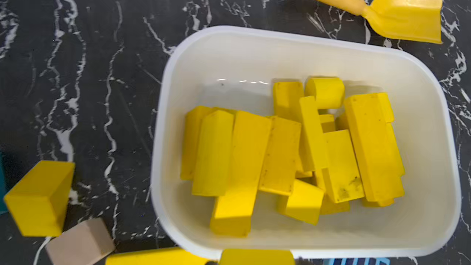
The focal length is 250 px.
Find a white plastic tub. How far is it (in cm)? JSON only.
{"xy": [225, 64], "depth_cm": 23.1}
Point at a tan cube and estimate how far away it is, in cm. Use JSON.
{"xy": [84, 244], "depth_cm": 18.2}
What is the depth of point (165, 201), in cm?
16.9
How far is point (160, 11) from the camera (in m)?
0.265
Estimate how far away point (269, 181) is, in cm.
20.0
